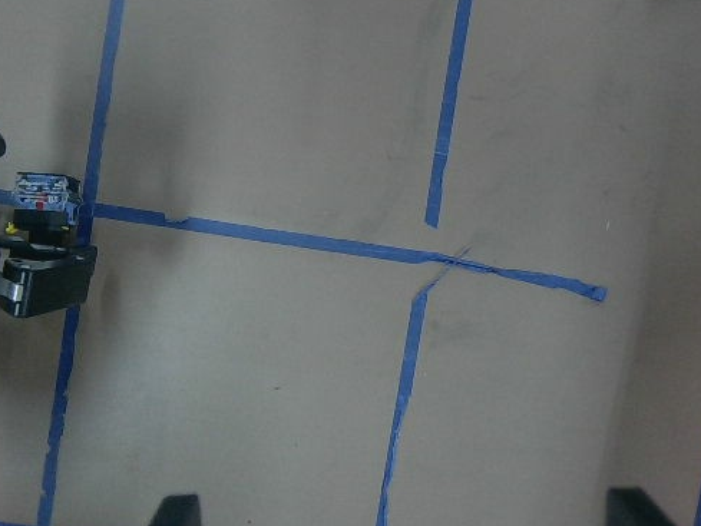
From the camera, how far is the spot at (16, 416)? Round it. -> 47 centimeters
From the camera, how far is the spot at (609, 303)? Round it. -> 49 centimeters
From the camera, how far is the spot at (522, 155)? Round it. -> 48 centimeters
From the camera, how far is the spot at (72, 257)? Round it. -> 41 centimeters
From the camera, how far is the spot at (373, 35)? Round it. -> 47 centimeters
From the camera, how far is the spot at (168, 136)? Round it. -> 47 centimeters
